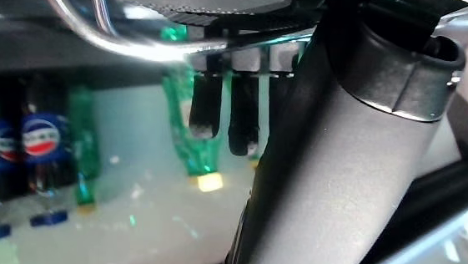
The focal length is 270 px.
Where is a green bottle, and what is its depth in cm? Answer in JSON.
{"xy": [88, 167], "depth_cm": 48.1}
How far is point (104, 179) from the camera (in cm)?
51.5
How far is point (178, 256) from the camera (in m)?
0.534
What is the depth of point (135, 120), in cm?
55.8
